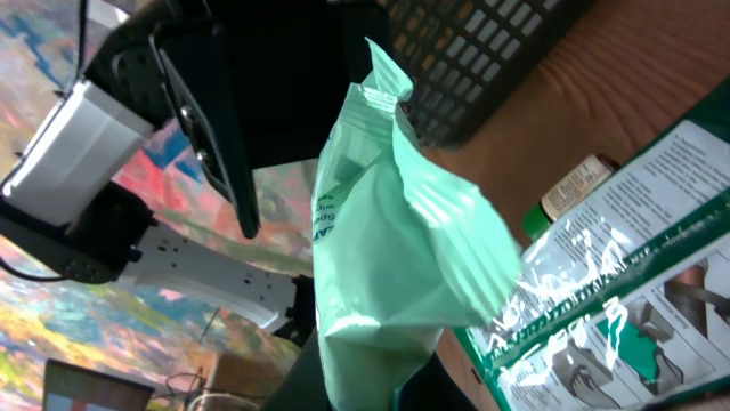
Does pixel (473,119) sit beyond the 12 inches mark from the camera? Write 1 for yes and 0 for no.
1
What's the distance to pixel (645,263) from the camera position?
About 9.4 inches.
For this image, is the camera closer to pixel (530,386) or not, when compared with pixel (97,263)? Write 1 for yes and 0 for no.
1
